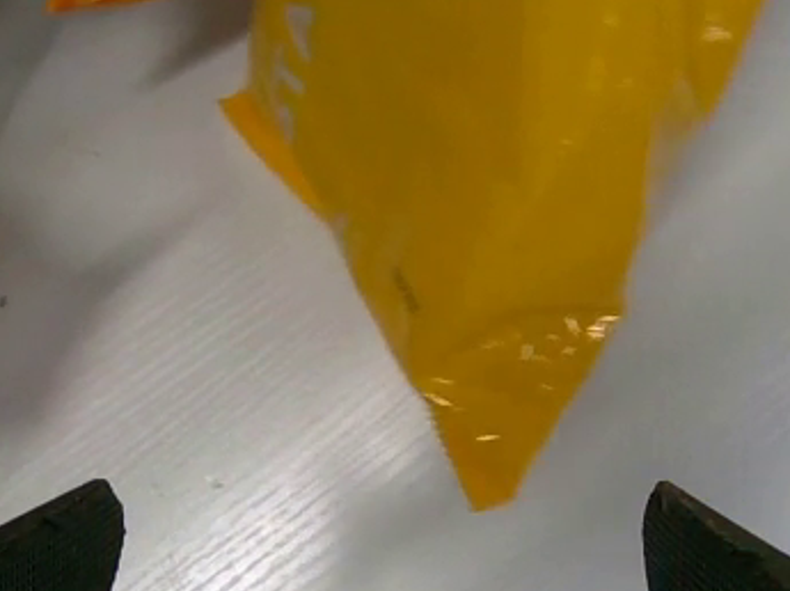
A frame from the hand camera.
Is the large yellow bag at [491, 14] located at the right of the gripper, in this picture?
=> yes
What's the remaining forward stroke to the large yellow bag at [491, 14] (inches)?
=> approximately 2.6in
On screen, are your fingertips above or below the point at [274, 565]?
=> above
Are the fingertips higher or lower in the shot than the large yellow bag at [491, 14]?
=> lower
